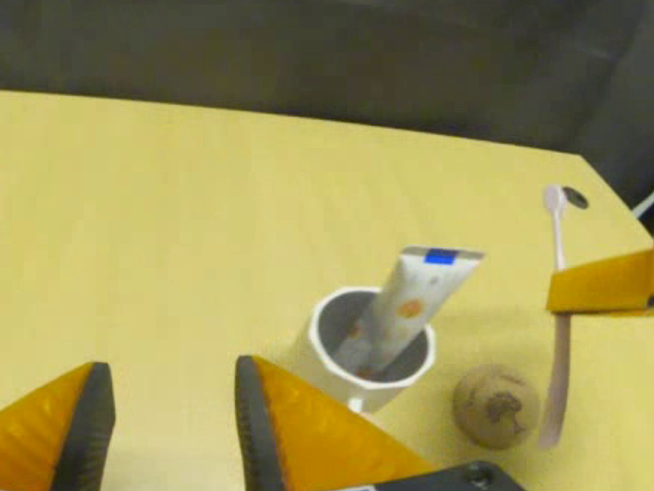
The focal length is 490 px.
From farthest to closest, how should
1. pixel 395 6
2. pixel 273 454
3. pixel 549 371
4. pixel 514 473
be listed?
pixel 395 6
pixel 549 371
pixel 514 473
pixel 273 454

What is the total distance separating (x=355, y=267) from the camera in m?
0.54

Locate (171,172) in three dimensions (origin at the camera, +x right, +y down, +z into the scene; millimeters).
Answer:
(-197, -104, 578)

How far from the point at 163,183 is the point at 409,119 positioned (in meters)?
0.49

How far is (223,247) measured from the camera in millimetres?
505

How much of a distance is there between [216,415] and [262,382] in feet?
0.80

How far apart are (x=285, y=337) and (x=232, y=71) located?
0.51 metres

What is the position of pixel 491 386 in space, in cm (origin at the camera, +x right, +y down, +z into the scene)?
(17.6, 16.4, 45.2)

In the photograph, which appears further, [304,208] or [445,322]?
[304,208]

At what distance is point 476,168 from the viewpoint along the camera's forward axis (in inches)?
31.63

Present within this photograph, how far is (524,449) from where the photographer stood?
0.40 m

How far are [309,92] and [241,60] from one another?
0.429 ft

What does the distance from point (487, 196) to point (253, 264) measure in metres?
0.42

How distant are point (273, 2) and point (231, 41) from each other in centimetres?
9.9

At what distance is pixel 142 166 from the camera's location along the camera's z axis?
1.883ft

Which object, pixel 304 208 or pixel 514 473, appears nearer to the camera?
pixel 514 473

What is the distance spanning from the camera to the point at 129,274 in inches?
17.20

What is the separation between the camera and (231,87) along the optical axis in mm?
734

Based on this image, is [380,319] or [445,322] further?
[445,322]

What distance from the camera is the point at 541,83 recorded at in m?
0.84

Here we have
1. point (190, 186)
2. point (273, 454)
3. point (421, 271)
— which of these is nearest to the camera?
point (273, 454)

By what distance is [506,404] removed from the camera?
43.8 cm

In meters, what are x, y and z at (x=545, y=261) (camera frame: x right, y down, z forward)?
(0.319, 0.037, 0.643)
